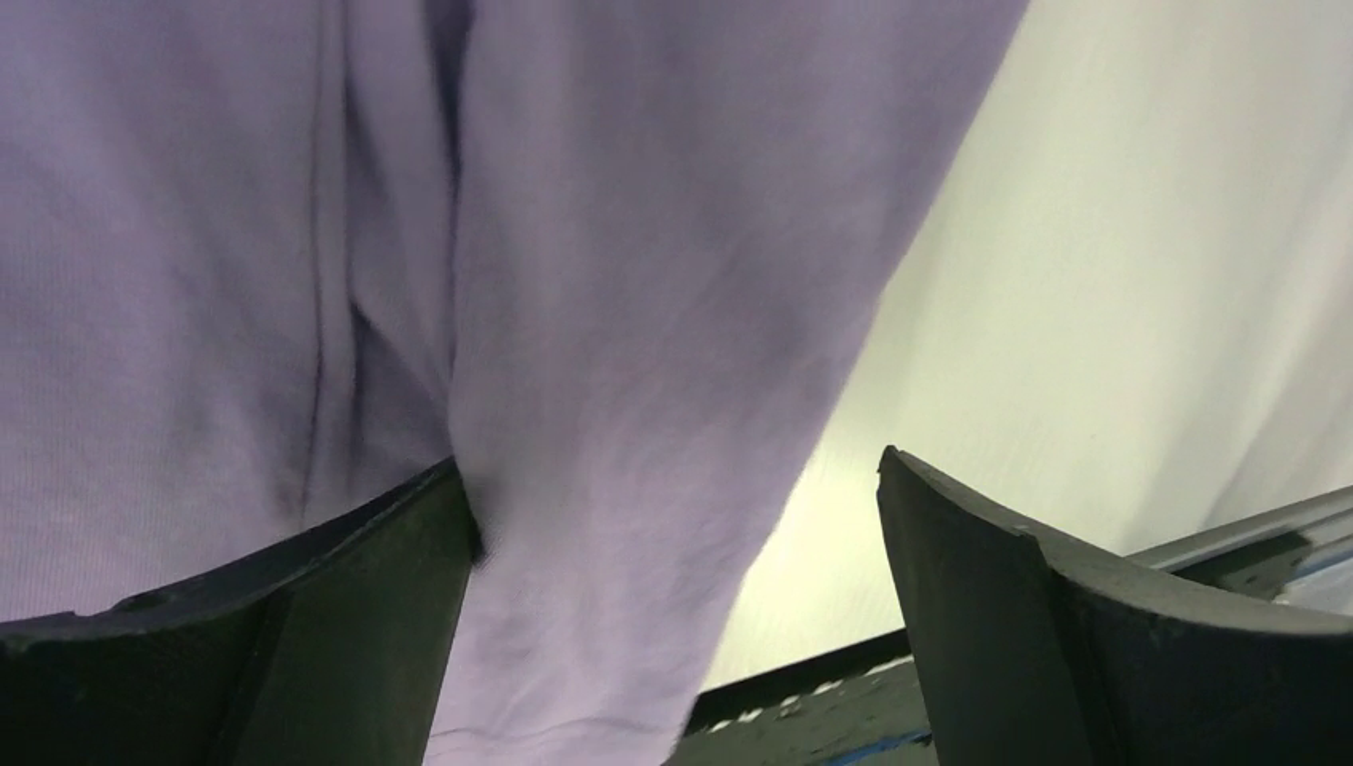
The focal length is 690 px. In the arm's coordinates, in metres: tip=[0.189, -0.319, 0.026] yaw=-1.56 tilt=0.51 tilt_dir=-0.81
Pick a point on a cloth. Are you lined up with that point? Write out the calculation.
Cloth: at (504, 232)
Going straight down, the gripper lands at: (652, 430)
Error right in the image ≈ -0.027 m
Error up in the image ≈ 0.053 m
Image right, in the arm's axes = (cos(yaw), sin(yaw)) = (cos(-1.56), sin(-1.56)) = (0.011, -1.000)
Image up, in the arm's axes = (-sin(yaw), cos(yaw)) = (1.000, 0.011)
Move = error right * image right + error up * image up = -0.027 * (0.011, -1.000) + 0.053 * (1.000, 0.011) = (0.053, 0.028) m
Goal = tip + move = (0.189, -0.319) + (0.053, 0.028) = (0.242, -0.291) m
Length of the move = sqrt(0.053^2 + 0.028^2) = 0.060 m
Lined up (within 0.02 m)? 0.060 >= 0.02, so no
